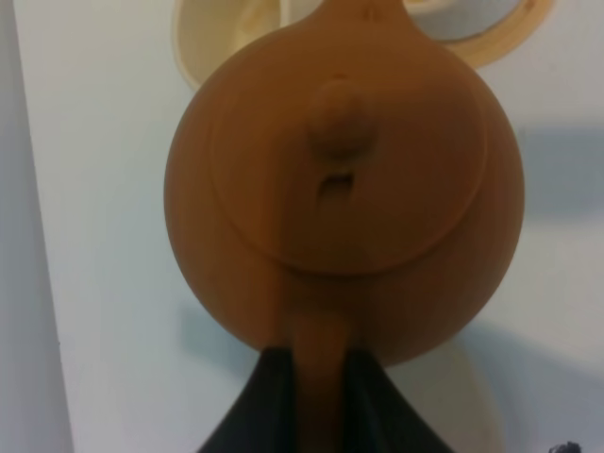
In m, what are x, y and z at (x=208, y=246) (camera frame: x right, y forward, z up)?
(-0.018, 0.109, -0.004)

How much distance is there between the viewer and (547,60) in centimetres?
18.7

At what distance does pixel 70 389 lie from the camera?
0.352 meters

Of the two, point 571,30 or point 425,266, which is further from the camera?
point 571,30

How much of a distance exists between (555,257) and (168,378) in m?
0.203

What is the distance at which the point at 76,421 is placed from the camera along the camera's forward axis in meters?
0.351

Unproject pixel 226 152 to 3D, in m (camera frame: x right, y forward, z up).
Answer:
(-0.014, 0.105, 0.013)

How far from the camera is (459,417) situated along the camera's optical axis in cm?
21.0

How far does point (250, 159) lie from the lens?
0.340 feet

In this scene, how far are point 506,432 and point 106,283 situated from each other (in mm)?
224

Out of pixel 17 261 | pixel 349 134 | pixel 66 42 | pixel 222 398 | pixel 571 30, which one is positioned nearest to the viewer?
pixel 349 134

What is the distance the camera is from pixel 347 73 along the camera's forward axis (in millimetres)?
104

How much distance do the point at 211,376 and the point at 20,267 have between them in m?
0.174

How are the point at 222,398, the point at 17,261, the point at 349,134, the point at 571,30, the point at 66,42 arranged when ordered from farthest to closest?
the point at 17,261 > the point at 66,42 > the point at 222,398 > the point at 571,30 > the point at 349,134

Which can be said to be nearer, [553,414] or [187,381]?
[553,414]

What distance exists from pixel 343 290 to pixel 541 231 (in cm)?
11.4

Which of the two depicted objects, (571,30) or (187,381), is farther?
(187,381)

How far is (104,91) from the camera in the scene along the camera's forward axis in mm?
314

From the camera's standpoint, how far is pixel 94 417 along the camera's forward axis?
34.2 cm

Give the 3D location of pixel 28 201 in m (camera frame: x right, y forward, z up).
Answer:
(-0.181, 0.384, 0.016)

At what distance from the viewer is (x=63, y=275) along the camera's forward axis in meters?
0.348

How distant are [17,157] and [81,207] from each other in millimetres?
83

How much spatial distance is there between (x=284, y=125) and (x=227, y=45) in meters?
0.157
